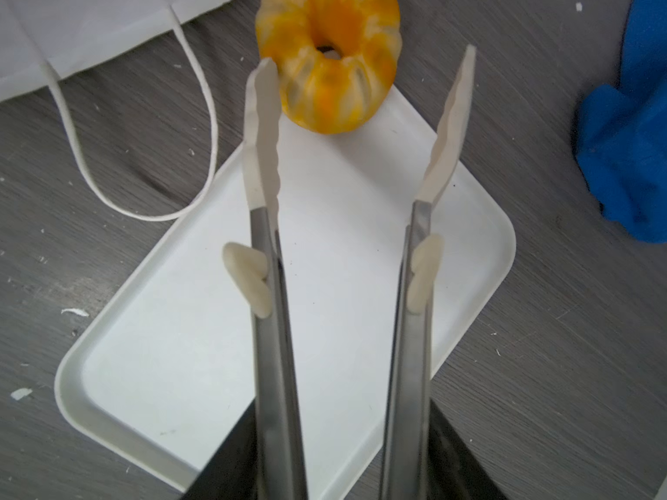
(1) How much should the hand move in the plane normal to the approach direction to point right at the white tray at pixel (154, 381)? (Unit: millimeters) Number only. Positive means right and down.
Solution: [-132, 89]
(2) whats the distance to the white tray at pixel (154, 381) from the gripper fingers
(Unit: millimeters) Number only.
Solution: 180
